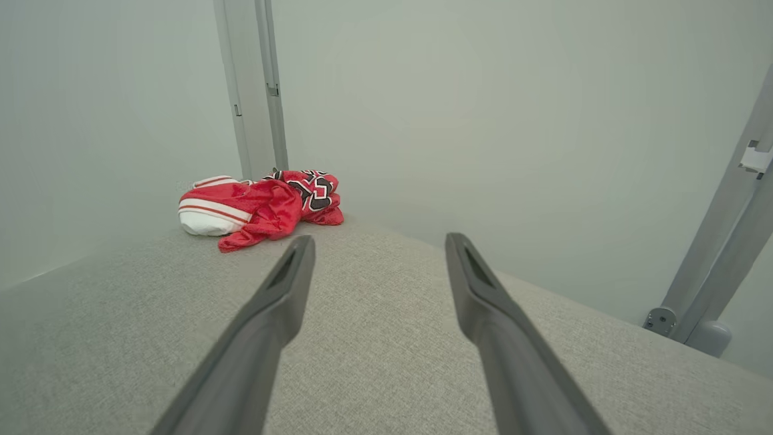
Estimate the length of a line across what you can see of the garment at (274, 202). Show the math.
Actual size ≈ 20.7 cm
Edges: (181, 223), (335, 189)
Size in the image = sqrt((335 - 181)^2 + (223 - 189)^2) = 158 px
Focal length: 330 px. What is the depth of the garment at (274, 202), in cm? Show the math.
Depth = focal length * actual size / size in the image = 330 * 20.7 / 158 = 43.2 cm
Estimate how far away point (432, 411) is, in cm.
21.2
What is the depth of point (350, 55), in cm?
74.2
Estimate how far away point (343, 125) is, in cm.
82.9
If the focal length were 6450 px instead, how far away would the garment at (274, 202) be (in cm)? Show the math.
Depth = focal length * actual size / size in the image = 6450 * 20.7 / 158 = 845.0 cm
